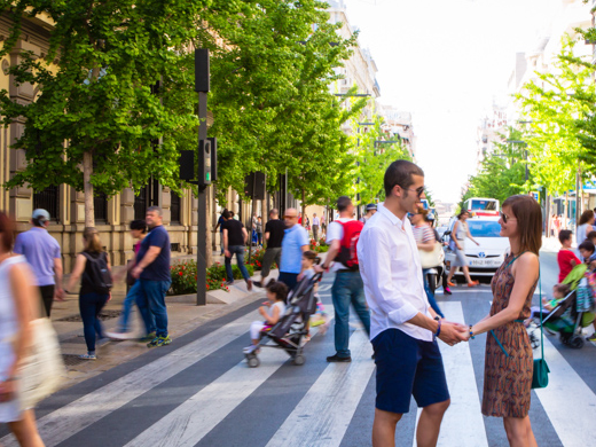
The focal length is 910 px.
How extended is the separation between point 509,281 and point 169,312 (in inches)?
460

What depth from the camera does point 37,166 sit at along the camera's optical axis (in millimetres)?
16064

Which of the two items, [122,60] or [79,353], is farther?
[122,60]

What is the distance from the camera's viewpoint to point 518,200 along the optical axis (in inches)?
187

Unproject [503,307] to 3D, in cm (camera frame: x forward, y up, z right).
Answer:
(476, -45, 110)

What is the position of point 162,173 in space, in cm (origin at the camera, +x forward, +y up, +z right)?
(1647, 88, -239)

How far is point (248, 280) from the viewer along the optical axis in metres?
20.5

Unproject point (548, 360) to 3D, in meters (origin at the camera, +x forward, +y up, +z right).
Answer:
(10.18, -1.57, 2.87)

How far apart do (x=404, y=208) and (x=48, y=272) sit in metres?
6.49

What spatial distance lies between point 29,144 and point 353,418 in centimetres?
1056

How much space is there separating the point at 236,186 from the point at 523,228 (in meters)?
20.2

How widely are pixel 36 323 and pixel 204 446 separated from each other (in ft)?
6.63

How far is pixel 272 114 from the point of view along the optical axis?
24.9 m

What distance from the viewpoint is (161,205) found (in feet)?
110

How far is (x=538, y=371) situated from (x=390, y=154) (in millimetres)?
69459

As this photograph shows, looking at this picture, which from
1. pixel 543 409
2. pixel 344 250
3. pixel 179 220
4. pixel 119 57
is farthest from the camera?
pixel 179 220

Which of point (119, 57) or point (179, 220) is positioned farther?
point (179, 220)

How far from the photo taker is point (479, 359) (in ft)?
34.3

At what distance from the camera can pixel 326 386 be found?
8.78 metres

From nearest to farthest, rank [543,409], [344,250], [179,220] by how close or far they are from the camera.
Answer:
[543,409] → [344,250] → [179,220]

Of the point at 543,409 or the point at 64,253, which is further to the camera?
the point at 64,253

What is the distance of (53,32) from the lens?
15.8 metres

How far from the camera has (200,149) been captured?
1679 centimetres
